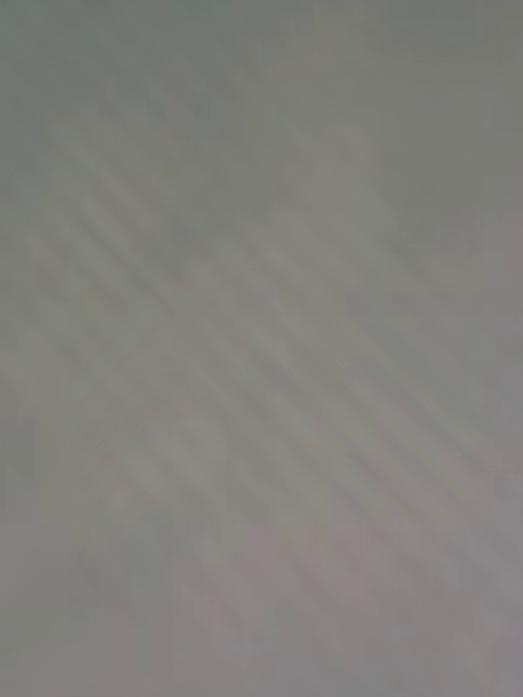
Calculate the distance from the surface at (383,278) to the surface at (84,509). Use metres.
Best guess: 0.234 metres.

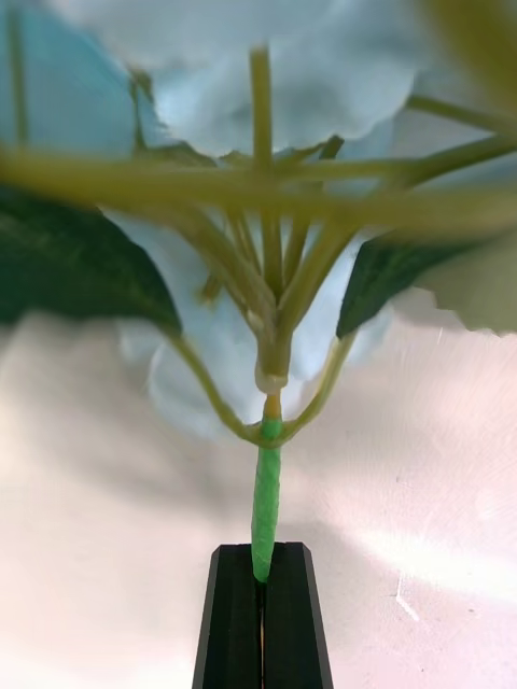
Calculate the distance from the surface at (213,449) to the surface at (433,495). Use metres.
Best guess: 0.057 metres.

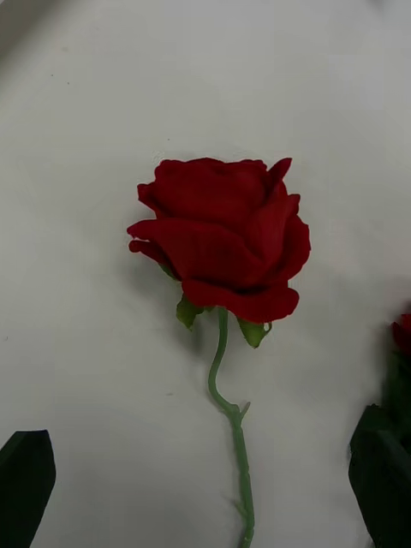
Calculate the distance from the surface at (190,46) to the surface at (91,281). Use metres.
Best guess: 0.145 metres.

